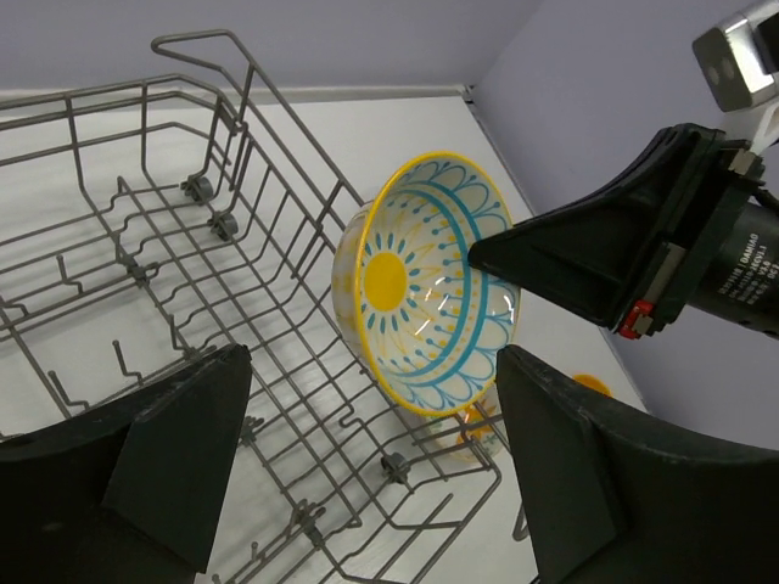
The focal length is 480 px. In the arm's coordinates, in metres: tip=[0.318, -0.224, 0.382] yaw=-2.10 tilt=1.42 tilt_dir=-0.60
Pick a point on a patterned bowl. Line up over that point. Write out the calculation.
Patterned bowl: at (429, 321)
Going straight down, the gripper lands at: (216, 488)
Error right in the image ≈ 0.067 m
Error up in the image ≈ 0.059 m
Image right, in the arm's axes = (cos(yaw), sin(yaw)) = (cos(-2.10), sin(-2.10)) = (-0.505, -0.863)
Image up, in the arm's axes = (-sin(yaw), cos(yaw)) = (0.863, -0.505)
Move = error right × image right + error up × image up = 0.067 × (-0.505, -0.863) + 0.059 × (0.863, -0.505) = (0.017, -0.088) m
New position = tip + move = (0.318, -0.224) + (0.017, -0.088) = (0.335, -0.312) m
Length of the move = √(0.017² + (-0.088)²) = 0.090 m
Lined up before moving (within 0.02 m)? 0.090 ≥ 0.02, so no
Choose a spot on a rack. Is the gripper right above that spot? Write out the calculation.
Rack: at (174, 231)
Going straight down, the gripper lands at: (216, 488)
Error right in the image ≈ -0.085 m
Error up in the image ≈ 0.239 m
Image right, in the arm's axes = (cos(yaw), sin(yaw)) = (cos(-2.10), sin(-2.10)) = (-0.505, -0.863)
Image up, in the arm's axes = (-sin(yaw), cos(yaw)) = (0.863, -0.505)
Move = error right × image right + error up × image up = -0.085 × (-0.505, -0.863) + 0.239 × (0.863, -0.505) = (0.249, -0.047) m
New position = tip + move = (0.318, -0.224) + (0.249, -0.047) = (0.567, -0.271) m
Length of the move = √(0.249² + (-0.047)²) = 0.253 m
Lined up (within 0.02 m)? 0.253 ≥ 0.02, so no
